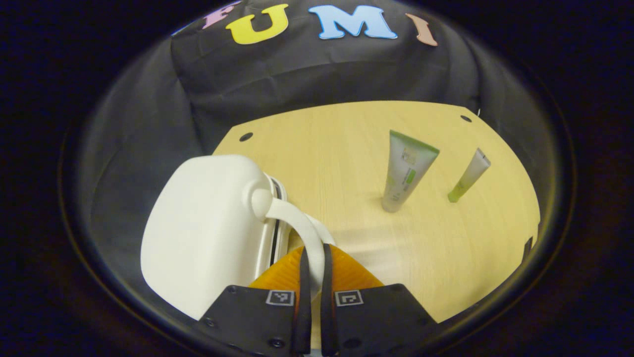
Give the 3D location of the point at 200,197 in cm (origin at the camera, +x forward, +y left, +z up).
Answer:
(13.9, 12.7, -1.9)

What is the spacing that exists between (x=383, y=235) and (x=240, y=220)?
0.231m

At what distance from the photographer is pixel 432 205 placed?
0.254 m

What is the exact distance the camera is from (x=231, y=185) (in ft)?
0.475

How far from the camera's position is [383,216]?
0.269m

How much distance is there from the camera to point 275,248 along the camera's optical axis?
17.1 cm

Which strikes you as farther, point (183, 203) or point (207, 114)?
point (207, 114)

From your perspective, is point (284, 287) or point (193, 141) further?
point (193, 141)

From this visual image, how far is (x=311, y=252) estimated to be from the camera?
116mm

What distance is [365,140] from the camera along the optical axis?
15.86 inches

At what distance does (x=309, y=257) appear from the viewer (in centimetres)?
11.4

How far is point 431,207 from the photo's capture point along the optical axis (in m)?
0.253

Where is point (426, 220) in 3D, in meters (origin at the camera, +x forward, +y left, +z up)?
(0.240, -0.208, -0.084)

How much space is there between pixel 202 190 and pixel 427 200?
37.4 centimetres

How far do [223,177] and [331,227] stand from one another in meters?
0.206

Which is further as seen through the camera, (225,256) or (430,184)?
(430,184)

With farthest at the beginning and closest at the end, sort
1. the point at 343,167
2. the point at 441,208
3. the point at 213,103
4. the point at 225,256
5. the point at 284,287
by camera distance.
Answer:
the point at 213,103 → the point at 343,167 → the point at 441,208 → the point at 225,256 → the point at 284,287

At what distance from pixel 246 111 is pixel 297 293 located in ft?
3.335

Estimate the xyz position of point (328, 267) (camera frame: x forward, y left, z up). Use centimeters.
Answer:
(10.1, -0.8, -7.1)

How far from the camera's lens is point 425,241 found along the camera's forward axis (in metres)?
0.217

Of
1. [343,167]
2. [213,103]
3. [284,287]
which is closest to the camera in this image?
[284,287]

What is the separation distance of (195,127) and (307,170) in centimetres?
109.2
